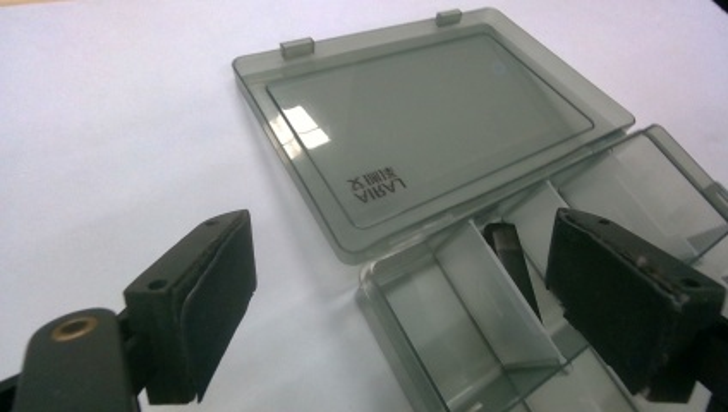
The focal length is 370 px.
The spot at <644, 52> from the lid at <430, 121>, distance?
0.235 metres.
Depth reading at the spot at <651, 313>?
0.065 metres.
Please report how much more distance separates the camera from the lid at <430, 121> than from the spot at <387, 222>.
0.059 metres.
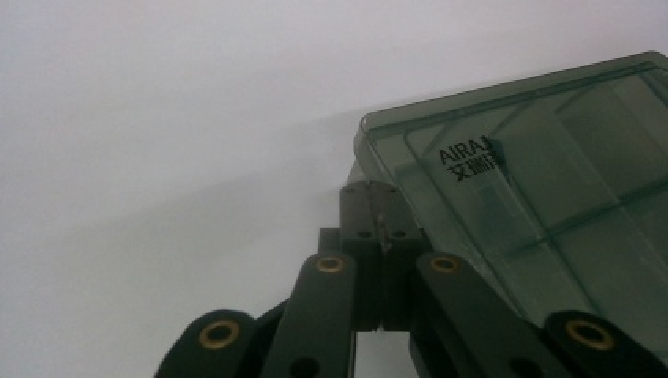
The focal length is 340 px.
The spot at <419, 96> from the printed lettering at <475, 158>, distance?
0.080 metres.
Depth reading at the spot at <96, 309>?
0.126 metres.
Please report how much more distance separates the camera from the spot at <419, 96> than from the spot at <49, 237>.
0.073 metres.
